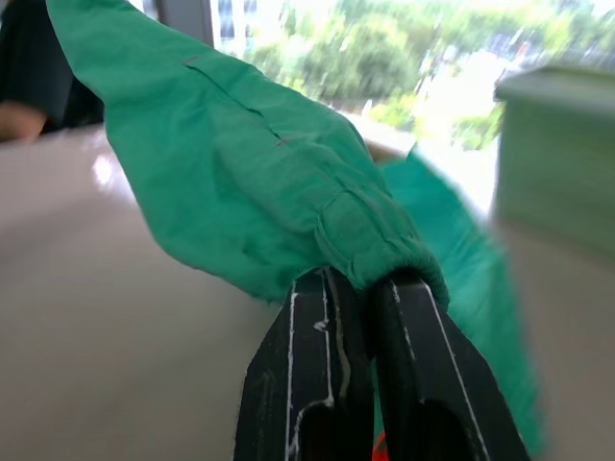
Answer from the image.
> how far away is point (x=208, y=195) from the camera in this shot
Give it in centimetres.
It's roughly 14.9 centimetres from the lens.
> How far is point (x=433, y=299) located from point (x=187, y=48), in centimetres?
About 16.0 centimetres.
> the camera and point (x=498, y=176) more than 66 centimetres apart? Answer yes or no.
No
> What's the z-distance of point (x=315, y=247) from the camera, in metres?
Approximately 0.105 metres.
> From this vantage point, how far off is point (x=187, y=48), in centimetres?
I'd estimate 17.9 centimetres.
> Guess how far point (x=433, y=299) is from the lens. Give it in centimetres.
I'd estimate 7.2 centimetres.
